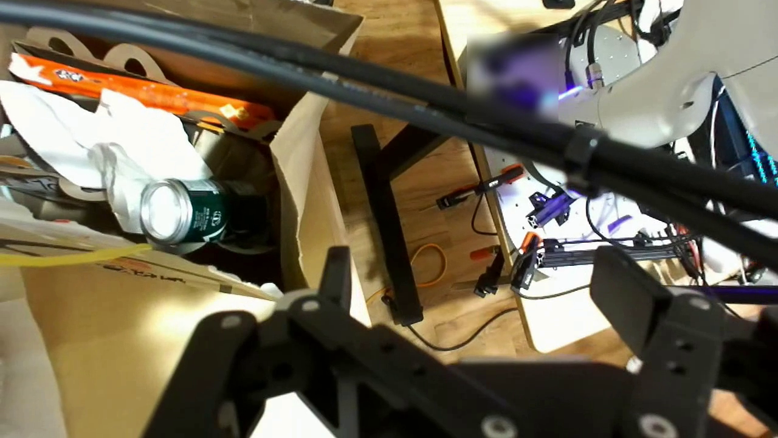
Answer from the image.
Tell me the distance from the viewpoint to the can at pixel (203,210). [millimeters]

About 376 mm

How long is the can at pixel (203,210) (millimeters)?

About 111 mm

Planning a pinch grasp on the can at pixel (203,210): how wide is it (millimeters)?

About 54 mm

